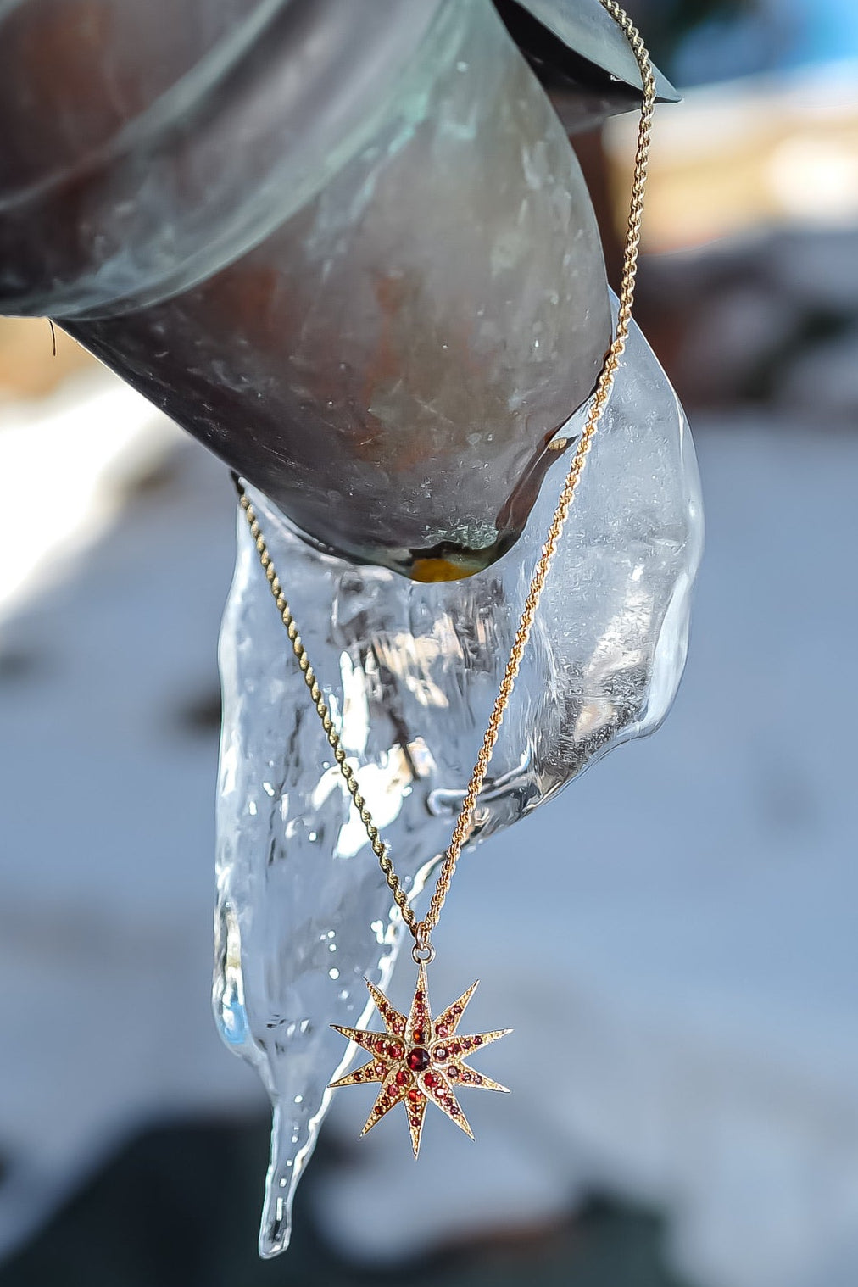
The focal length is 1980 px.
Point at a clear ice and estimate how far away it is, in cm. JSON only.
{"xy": [426, 731], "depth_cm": 32.5}
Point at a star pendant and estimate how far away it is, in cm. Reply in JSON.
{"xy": [418, 1060], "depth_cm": 32.2}
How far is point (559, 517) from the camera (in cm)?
30.1
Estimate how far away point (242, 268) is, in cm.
24.3
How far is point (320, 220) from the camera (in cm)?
24.2
